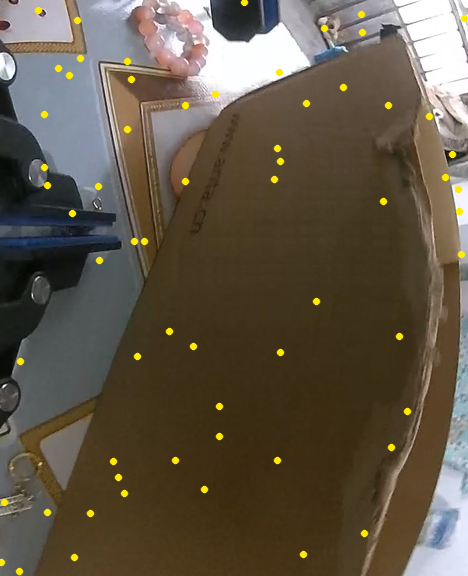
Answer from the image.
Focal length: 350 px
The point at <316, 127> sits 12 centimetres from the camera.
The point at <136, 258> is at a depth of 15 centimetres.
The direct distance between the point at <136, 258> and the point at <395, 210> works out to 11 centimetres.
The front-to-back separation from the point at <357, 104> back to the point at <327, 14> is 162 centimetres.
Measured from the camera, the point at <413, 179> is 9 centimetres away.
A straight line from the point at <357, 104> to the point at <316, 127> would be 2 centimetres long.
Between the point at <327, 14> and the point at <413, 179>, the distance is 249 centimetres.
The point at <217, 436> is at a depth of 9 centimetres.
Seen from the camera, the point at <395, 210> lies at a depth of 9 centimetres.
